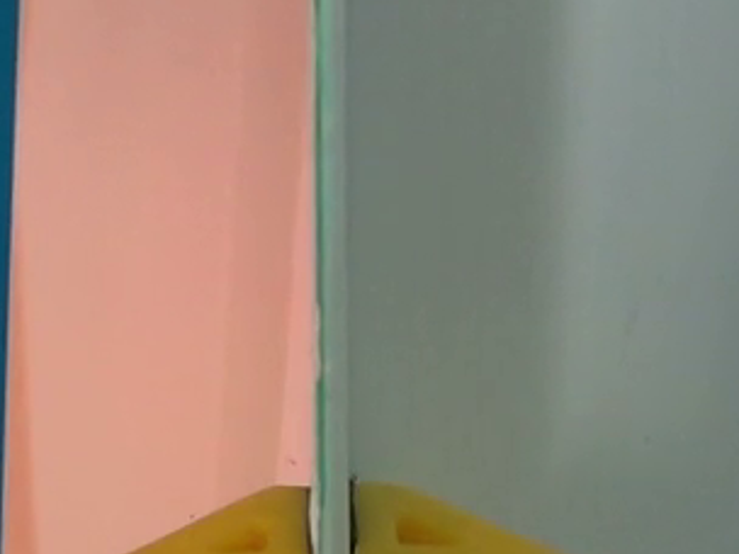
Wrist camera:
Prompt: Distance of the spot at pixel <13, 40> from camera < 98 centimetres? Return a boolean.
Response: true

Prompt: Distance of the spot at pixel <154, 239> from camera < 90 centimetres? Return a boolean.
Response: true

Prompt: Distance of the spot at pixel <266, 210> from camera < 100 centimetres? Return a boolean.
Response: true

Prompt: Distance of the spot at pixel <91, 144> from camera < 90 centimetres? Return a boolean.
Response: true

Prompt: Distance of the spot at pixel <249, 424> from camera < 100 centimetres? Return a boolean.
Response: true

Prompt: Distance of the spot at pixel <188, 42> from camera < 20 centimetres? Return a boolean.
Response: false

